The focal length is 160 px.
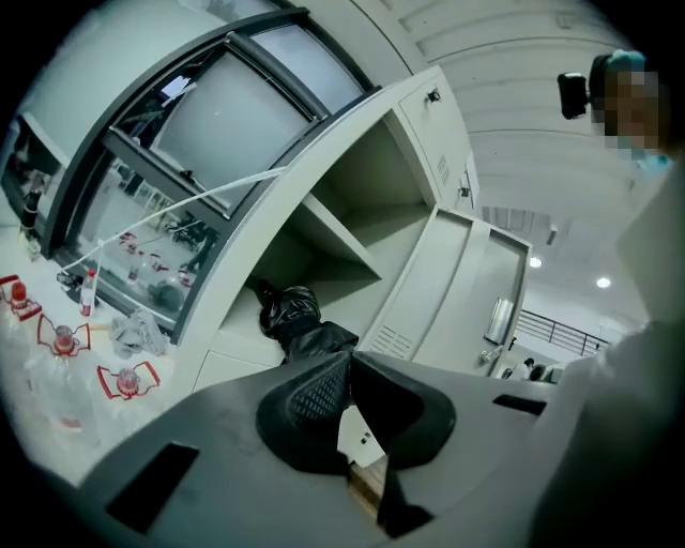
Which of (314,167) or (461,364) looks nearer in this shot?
(314,167)

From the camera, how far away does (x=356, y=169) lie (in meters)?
0.40

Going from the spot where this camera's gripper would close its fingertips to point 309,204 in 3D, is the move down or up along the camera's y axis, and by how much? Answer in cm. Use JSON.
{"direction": "up", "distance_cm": 15.3}

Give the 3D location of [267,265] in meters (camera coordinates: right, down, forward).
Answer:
(-0.271, -0.027, 0.533)

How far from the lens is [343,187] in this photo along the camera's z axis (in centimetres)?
53.1

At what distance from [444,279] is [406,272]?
0.265ft

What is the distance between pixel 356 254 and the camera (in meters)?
0.30

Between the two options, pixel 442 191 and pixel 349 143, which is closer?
pixel 349 143

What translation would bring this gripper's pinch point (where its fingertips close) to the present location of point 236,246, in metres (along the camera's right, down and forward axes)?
(-0.112, -0.079, 0.027)

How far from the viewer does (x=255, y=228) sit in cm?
14.3

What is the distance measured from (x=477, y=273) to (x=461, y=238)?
8.6 cm

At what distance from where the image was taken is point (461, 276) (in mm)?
282

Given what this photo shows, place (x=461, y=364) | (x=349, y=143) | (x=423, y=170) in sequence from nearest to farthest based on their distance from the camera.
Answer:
(x=349, y=143), (x=461, y=364), (x=423, y=170)

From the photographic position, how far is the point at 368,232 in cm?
48.2

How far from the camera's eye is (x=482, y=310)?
255mm

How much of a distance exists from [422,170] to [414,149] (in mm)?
51

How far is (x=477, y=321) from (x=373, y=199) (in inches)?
17.36

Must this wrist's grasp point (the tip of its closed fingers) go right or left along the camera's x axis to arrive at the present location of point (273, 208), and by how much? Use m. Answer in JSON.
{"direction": "left", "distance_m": 0.080}

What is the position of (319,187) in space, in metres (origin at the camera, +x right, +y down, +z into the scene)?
(-0.092, -0.317, 0.551)

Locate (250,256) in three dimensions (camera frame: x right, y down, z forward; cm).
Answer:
(-9.3, -1.7, 14.7)

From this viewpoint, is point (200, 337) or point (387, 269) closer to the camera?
point (200, 337)

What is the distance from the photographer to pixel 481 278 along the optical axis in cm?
27.4

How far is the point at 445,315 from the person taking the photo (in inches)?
10.61

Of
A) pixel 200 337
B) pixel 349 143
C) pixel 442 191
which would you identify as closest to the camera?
pixel 200 337

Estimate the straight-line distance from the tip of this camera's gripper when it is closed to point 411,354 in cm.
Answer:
22.0

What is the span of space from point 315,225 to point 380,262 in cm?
18.7

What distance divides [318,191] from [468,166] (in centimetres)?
58.1
